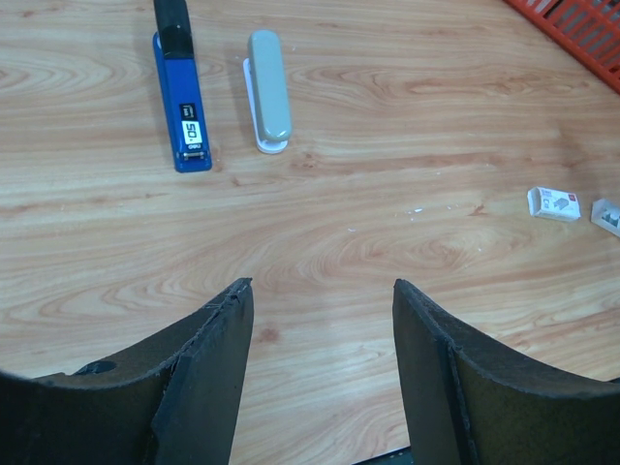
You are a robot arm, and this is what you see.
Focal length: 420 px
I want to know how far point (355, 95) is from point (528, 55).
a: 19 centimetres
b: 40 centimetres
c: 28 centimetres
c
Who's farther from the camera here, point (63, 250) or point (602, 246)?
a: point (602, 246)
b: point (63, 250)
a
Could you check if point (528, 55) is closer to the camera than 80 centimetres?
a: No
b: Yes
b
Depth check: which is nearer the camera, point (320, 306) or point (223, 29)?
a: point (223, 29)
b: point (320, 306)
b
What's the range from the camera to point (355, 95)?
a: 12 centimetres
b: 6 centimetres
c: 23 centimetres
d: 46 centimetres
d
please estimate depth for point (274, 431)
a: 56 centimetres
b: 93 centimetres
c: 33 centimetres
c
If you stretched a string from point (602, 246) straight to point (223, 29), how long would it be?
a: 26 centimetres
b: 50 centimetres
b
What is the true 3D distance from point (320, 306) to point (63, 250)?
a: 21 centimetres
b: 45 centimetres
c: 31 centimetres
a
